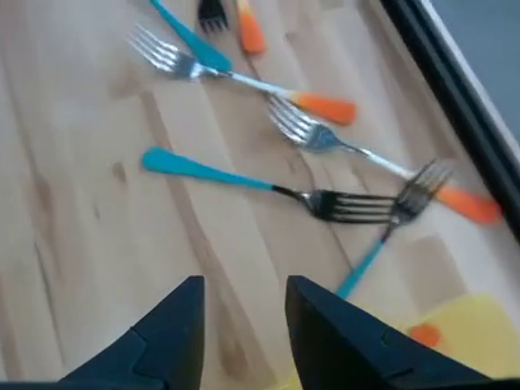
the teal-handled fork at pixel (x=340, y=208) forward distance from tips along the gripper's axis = 22 cm.
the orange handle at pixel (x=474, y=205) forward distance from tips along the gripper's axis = 22 cm.
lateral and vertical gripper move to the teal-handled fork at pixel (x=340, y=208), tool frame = Right: 9 cm, down: 5 cm.
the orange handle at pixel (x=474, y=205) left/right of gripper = Right.
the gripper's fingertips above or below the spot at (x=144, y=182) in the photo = Below.
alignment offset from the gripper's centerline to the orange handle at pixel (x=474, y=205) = Right: 19 cm, down: 4 cm.
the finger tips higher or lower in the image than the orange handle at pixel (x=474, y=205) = Lower.
